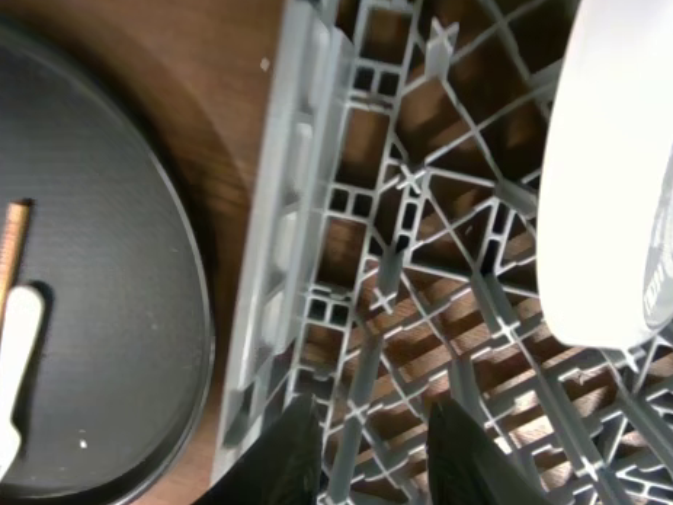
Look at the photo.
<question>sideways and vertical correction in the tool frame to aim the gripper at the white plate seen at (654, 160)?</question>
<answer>Go 64mm right and 45mm up.</answer>
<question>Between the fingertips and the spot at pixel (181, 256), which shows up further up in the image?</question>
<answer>In the image, the spot at pixel (181, 256) appears further up.</answer>
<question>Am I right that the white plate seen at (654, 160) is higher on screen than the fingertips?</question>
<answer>Yes.</answer>
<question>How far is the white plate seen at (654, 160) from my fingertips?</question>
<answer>Estimated at 85mm.</answer>
